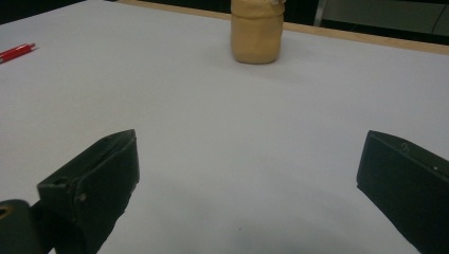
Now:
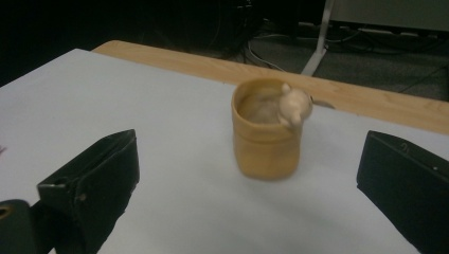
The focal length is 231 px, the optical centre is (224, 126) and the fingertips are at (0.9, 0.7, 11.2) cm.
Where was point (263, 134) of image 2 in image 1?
[253, 10]
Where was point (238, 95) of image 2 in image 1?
out of view
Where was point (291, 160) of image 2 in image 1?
[274, 42]
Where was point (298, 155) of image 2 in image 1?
[279, 43]
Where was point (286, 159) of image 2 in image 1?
[270, 40]
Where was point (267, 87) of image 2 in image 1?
out of view
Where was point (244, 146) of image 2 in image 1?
[239, 27]
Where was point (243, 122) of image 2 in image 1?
[238, 0]
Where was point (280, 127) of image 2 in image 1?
[266, 3]
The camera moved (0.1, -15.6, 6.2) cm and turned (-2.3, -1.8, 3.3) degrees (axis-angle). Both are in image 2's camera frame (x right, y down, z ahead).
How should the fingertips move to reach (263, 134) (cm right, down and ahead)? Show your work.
Match in image 1: (253, 10)
Lens distortion: small
Corrected for the turn = (253, 10) rotated by (2.3, 1.8, -3.3) degrees = (254, -4)
Parallax in y = -4 - 134 = -138 px
Pixels from centre = -4 - 126 = -130 px
Depth = (focal length * move down - pixels from centre * move ahead) / parallax = (231 * (-15.6) - (-130) * 6.2) / (-138) = (-3603.6 - (-806)) / (-138) = -2797.6 / (-138) = 20.3 cm
Right of the camera = (x - centre x) * depth / focal length = (263 - 224) * 20.3 / 231 = 3.4 cm
Down from the camera = (y - centre y) * depth / focal length = (134 - 126) * 20.3 / 231 = 0.7 cm
From the fingertips = (right, down, depth) - fingertips = (3.4, 0.7, 20.3) - (0.9, 0.7, 11.2) = (2.5, 0.0, 9.1) cm
Would closing now pinch that exact spot? no
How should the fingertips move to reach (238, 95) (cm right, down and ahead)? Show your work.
Match in image 1: out of view, so can't triangulate
Depth ~ 23.8 cm
Right of the camera = (x - centre x) * depth / focal length = (238 - 224) * 23.8 / 231 = 1.4 cm
Down from the camera = (y - centre y) * depth / focal length = (95 - 126) * 23.8 / 231 = -3.2 cm
From the fingertips = (right, down, depth) - fingertips = (1.4, -3.2, 23.8) - (0.9, 0.7, 11.2) = (0.5, -3.9, 12.6) cm
Would closing now pinch that exact spot? no
